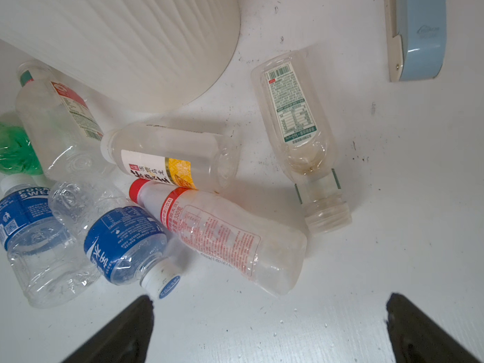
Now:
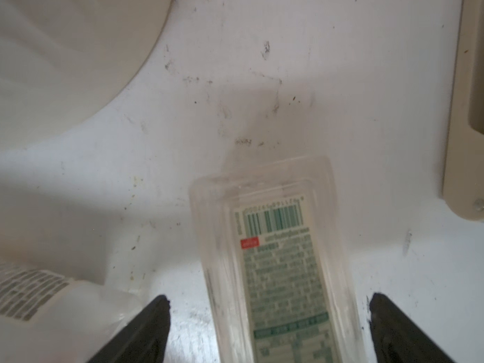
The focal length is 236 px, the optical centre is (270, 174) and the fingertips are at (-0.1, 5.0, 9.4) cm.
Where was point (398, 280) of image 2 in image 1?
[371, 130]
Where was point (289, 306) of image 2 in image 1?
[288, 98]
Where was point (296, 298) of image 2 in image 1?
[290, 95]
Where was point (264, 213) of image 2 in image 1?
[276, 70]
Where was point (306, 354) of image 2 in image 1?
[297, 113]
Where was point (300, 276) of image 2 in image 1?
[291, 87]
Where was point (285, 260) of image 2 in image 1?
[285, 83]
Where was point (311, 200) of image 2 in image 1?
[292, 63]
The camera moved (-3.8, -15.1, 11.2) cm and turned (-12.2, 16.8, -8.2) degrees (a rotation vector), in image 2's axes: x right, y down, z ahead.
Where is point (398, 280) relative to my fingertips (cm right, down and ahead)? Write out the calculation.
Same point in image 1: (371, 130)
Lens distortion: small
Without the rotation = (371, 130) rotated by (12.2, -16.8, 8.2) degrees = (308, 91)
Disparity in y = 91 - 280 = -189 px
Pixels from centre = 91 - 174 = -83 px
Depth = (focal length × move down - pixels from centre × move ahead) / disparity = (236 × (-15.1) - (-83) × 11.2) / (-189) = (-3563.6 - (-929.6)) / (-189) = -2634 / (-189) = 13.9 cm
Right of the camera ≈ 7.5 cm
Down from the camera ≈ 5.9 cm
From the fingertips = (right, down, depth) - fingertips = (7.5, 5.9, 13.9) - (-0.1, 5.0, 9.4) = (7.6, 0.9, 4.5) cm
Is that point where the fingertips would close? no
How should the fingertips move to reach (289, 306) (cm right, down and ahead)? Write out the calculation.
Same point in image 1: (288, 98)
Lens distortion: small, but non-square pixels can throw off triangulation
Depth ≈ 8.0 cm
Right of the camera ≈ 0.6 cm
Down from the camera ≈ 4.2 cm
From the fingertips = (right, down, depth) - fingertips = (0.6, 4.2, 8.0) - (-0.1, 5.0, 9.4) = (0.7, -0.8, -1.4) cm
Is that point where the fingertips would close? maybe
